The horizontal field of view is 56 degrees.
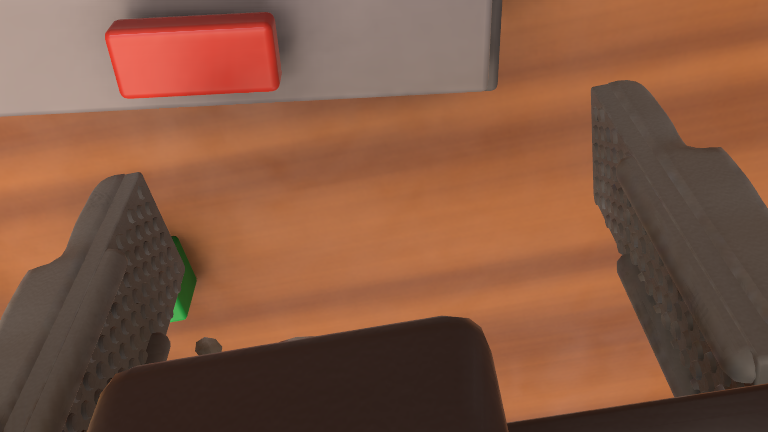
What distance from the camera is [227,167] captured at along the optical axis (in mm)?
282

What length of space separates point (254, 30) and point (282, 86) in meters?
0.026

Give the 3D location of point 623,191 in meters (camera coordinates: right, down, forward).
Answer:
(0.045, -0.005, 0.134)

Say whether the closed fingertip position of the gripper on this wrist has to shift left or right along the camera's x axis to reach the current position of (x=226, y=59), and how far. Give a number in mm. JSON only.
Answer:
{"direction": "left", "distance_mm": 36}

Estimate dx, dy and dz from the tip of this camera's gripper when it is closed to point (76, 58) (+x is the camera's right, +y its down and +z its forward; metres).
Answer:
(-0.078, -0.034, 0.030)

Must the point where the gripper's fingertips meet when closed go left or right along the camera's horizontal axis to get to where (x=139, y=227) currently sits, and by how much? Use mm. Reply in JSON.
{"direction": "left", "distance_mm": 47}

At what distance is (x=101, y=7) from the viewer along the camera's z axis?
0.181m

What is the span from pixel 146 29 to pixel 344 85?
0.173 ft

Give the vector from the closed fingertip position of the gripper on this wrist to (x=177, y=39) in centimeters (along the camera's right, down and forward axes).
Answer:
(-4.7, -3.5, 1.3)

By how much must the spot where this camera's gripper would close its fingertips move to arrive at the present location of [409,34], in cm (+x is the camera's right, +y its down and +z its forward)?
(0.9, -4.0, 3.0)

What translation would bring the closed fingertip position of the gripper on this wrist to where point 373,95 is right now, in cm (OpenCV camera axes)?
(0.0, -2.6, 4.0)

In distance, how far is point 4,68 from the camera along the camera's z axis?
0.622 ft

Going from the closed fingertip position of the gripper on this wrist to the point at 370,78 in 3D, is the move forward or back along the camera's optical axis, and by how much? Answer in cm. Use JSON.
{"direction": "forward", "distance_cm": 3.7}

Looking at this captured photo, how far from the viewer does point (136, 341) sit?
136mm

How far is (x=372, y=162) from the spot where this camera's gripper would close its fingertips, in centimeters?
12.6

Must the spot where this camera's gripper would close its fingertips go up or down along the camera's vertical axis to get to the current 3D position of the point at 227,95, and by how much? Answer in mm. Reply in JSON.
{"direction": "up", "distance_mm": 26}

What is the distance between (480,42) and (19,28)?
0.118 metres

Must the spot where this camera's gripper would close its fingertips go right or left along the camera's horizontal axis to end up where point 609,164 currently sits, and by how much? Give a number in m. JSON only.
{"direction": "right", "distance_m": 0.047}

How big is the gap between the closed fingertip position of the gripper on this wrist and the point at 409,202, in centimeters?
13.7

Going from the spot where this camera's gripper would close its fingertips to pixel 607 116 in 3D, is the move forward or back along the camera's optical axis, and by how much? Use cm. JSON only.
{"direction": "back", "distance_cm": 2.2}
